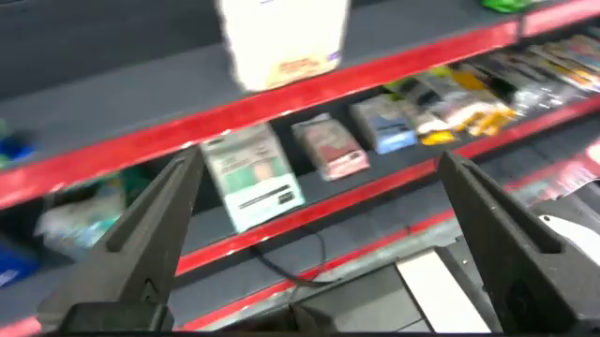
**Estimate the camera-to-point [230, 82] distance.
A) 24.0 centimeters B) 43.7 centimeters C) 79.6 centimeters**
B

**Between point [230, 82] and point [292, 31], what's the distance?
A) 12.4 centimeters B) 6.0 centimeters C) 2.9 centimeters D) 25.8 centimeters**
A

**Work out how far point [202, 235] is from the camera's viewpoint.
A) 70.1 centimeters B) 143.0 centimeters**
A

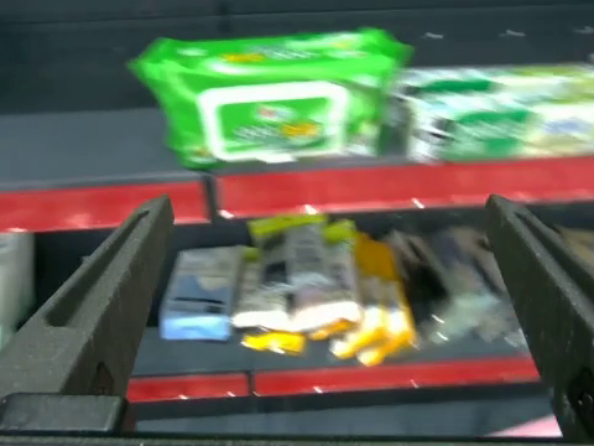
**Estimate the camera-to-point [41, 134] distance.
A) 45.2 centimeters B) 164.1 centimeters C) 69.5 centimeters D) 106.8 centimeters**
A

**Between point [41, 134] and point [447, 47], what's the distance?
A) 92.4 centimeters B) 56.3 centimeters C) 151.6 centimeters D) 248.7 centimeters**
B

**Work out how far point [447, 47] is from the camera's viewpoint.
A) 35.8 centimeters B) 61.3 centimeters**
B

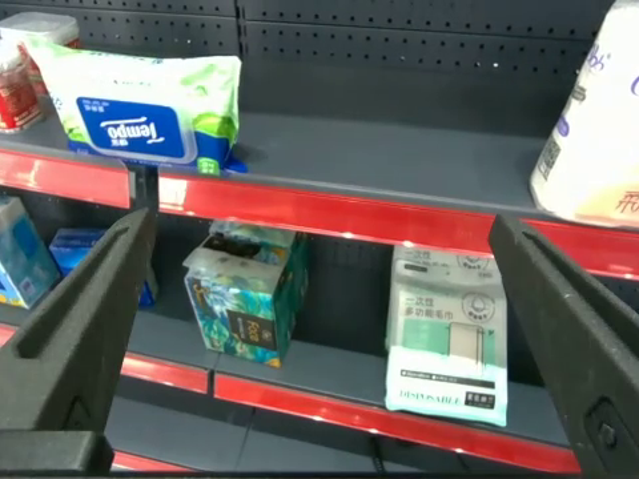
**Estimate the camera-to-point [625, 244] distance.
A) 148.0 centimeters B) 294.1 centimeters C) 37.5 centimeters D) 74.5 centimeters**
C

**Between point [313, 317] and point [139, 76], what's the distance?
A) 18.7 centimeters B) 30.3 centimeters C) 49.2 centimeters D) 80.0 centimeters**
C

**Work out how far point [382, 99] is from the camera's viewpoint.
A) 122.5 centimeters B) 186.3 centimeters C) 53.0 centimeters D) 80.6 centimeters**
C

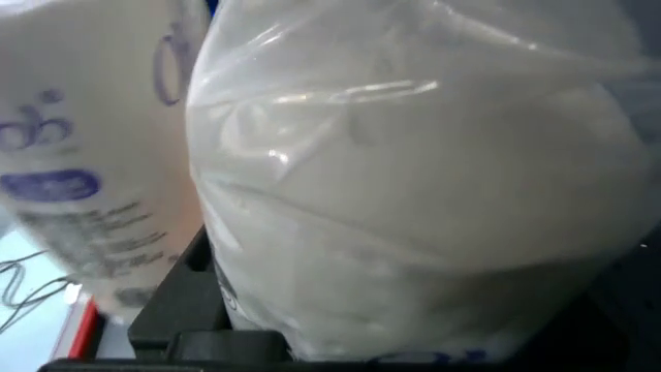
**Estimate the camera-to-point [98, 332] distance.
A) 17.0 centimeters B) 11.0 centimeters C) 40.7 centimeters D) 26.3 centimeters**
A

